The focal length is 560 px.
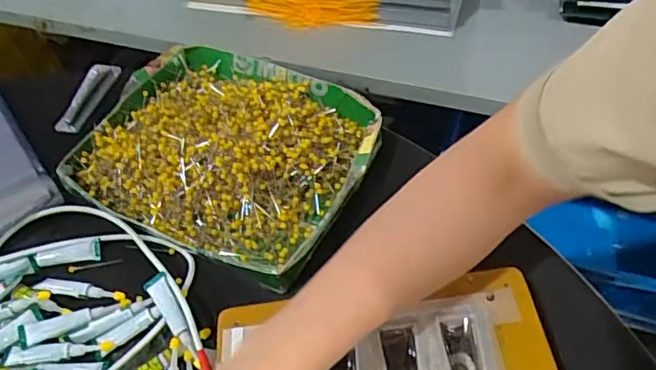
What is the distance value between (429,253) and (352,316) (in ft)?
0.191

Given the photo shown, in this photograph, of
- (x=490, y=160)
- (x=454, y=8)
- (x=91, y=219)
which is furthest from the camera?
(x=454, y=8)

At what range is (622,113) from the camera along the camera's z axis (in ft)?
0.853

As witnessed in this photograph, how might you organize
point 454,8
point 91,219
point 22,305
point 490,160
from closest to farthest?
point 490,160 → point 22,305 → point 91,219 → point 454,8

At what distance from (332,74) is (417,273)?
0.352 m

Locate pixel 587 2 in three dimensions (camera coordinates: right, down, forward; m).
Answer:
(0.291, -0.205, 0.625)

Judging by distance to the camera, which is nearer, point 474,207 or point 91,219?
point 474,207

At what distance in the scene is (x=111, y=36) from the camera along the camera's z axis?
2.430 feet

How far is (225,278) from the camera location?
0.473 m

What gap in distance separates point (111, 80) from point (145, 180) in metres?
0.211

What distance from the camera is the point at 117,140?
54.7cm

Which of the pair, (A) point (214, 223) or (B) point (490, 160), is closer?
(B) point (490, 160)

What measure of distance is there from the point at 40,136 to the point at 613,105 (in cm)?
55.8

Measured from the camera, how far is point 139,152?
535mm

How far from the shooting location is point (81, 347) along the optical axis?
0.440 metres

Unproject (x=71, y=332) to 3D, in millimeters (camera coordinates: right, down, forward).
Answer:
(-207, 118, 448)

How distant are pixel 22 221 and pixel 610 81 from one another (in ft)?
1.659

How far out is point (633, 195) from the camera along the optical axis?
0.982ft

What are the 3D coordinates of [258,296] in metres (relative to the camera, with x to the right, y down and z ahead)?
(-0.058, 0.092, 0.464)

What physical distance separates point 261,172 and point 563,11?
409 mm

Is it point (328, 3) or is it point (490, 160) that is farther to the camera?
point (328, 3)

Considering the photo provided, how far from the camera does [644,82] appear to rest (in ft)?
0.824

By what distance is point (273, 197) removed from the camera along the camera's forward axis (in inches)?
20.00
